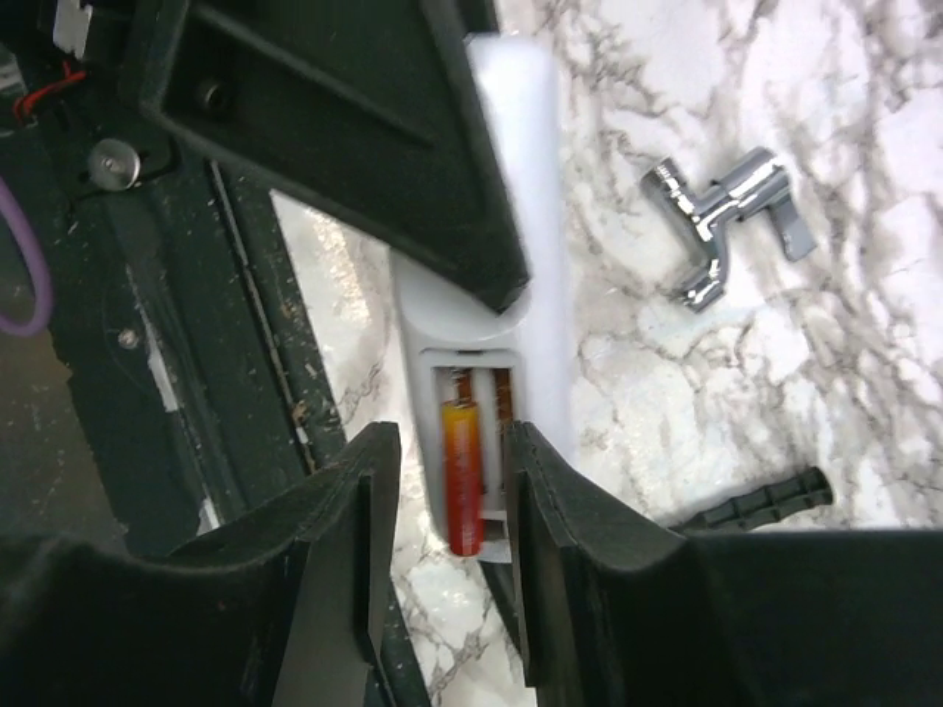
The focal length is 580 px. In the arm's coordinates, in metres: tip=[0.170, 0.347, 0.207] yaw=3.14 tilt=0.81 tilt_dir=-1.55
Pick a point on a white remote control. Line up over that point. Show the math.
White remote control: pixel (538, 221)
Where the gripper would land: (453, 429)
Offset right in the picture ~ 0.022 m
Offset up in the picture ~ 0.051 m
Picture right, in the arm's axes = (cos(yaw), sin(yaw)) = (cos(3.14), sin(3.14)) = (-1.000, 0.002)
Picture up, in the arm's axes = (-sin(yaw), cos(yaw)) = (-0.002, -1.000)
Move = offset right * picture right + offset up * picture up = 0.022 * (-1.000, 0.002) + 0.051 * (-0.002, -1.000) = (-0.022, -0.051) m
New position = tip + move = (0.170, 0.347) + (-0.022, -0.051) = (0.148, 0.296) m
Length of the move = sqrt((-0.022)**2 + (-0.051)**2) = 0.056 m
Lined up already (within 0.02 m)? 0.056 >= 0.02, so no
